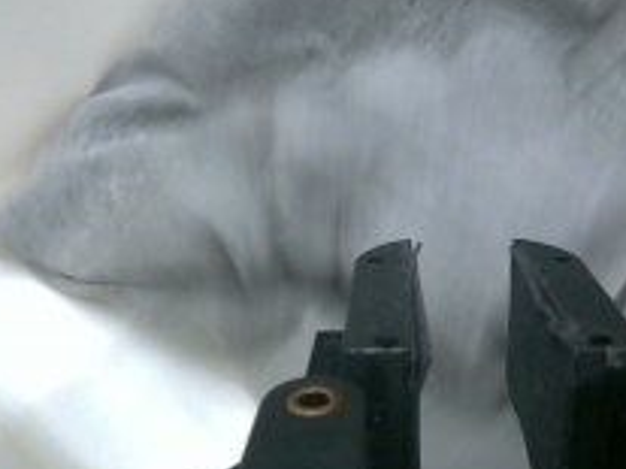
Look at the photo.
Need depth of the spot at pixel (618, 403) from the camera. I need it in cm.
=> I'd say 7.1 centimetres.
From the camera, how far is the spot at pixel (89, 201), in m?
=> Around 0.207 metres.
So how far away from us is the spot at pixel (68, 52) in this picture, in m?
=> It's roughly 0.211 metres from the lens.
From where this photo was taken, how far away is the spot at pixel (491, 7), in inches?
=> Estimated at 9.0 inches.
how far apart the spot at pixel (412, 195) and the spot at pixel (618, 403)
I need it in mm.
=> 136 millimetres or so.
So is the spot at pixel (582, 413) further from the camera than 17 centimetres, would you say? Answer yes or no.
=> no
